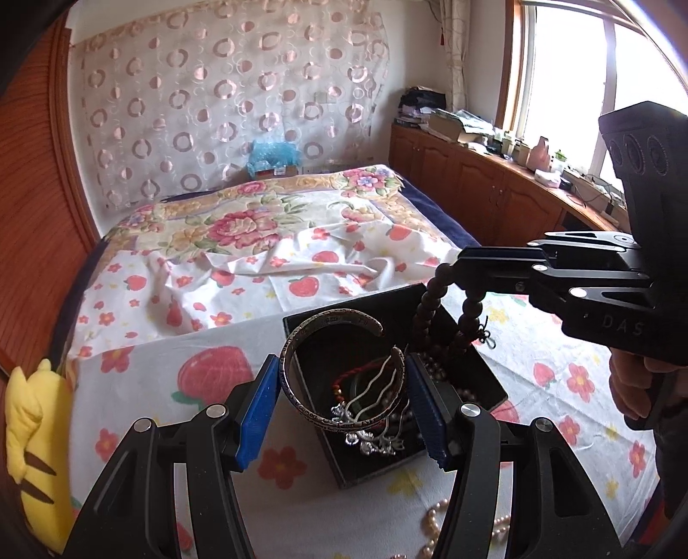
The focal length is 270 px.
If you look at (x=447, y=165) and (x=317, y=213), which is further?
(x=447, y=165)

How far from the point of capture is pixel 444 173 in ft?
5.059

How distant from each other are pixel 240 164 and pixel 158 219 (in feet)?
3.147

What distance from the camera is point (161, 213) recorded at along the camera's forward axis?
3.127 feet

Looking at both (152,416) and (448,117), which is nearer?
(152,416)

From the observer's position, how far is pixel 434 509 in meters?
0.137

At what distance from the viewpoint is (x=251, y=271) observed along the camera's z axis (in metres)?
0.719

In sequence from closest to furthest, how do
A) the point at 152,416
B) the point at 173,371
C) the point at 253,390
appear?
the point at 253,390
the point at 152,416
the point at 173,371

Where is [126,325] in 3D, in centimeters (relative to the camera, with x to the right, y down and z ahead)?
(-54.7, 8.3, 49.6)

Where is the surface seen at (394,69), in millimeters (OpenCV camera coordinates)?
(400, -1747, 1491)

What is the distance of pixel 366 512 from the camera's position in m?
0.140

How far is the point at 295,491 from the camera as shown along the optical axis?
0.490 ft

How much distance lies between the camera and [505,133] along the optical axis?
1299 mm

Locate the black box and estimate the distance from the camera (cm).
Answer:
(485, 379), 17.0 cm

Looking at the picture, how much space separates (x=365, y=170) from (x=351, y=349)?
1.265m

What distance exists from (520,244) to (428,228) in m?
0.647

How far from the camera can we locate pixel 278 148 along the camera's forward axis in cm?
166.1

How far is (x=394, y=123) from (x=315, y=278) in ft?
5.984

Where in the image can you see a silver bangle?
[301,387]
